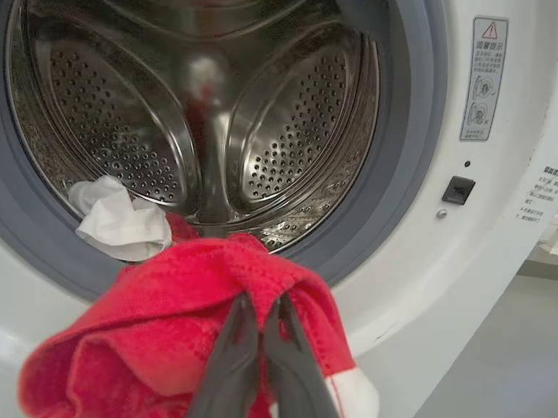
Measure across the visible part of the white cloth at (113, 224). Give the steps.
Physical size ≈ 5.0 cm
Edge pixels: (98, 249), (131, 199)
Size in the image = √((131 − 98)² + (249 − 199)²) = 60 px
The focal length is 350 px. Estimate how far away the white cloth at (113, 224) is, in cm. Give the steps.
Distance = focal length × physical size ÷ size in the image = 350 × 5.0 ÷ 60 = 29.2 cm
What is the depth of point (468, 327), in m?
0.337
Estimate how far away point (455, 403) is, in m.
0.657
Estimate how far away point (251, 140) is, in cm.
52.3
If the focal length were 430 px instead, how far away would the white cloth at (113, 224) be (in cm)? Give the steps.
Distance = focal length × physical size ÷ size in the image = 430 × 5.0 ÷ 60 = 35.8 cm
